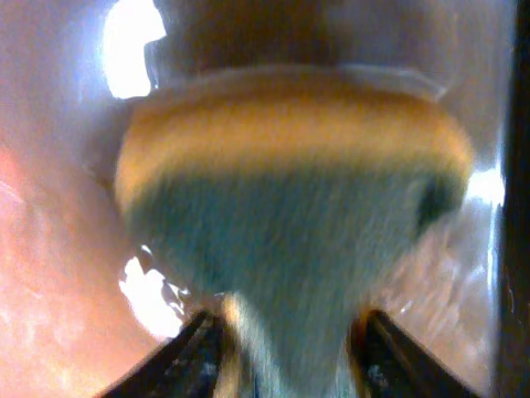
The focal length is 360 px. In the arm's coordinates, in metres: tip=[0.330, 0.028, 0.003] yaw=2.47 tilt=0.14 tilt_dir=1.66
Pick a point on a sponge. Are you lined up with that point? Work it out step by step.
Sponge: at (294, 221)
Spot straight below the gripper: (289, 329)
Error right in the image ≈ 0.001 m
Error up in the image ≈ 0.039 m
Image right, in the arm's axes = (cos(yaw), sin(yaw)) = (cos(2.47), sin(2.47)) = (-0.783, 0.622)
Image up, in the arm's axes = (-sin(yaw), cos(yaw)) = (-0.622, -0.783)
Move = error right * image right + error up * image up = 0.001 * (-0.783, 0.622) + 0.039 * (-0.622, -0.783) = (-0.025, -0.030) m
New position = tip + move = (0.330, 0.028) + (-0.025, -0.030) = (0.305, -0.002) m
Length of the move = sqrt((-0.025)^2 + (-0.030)^2) = 0.039 m
Lined up (within 0.02 m)? 0.039 >= 0.02, so no
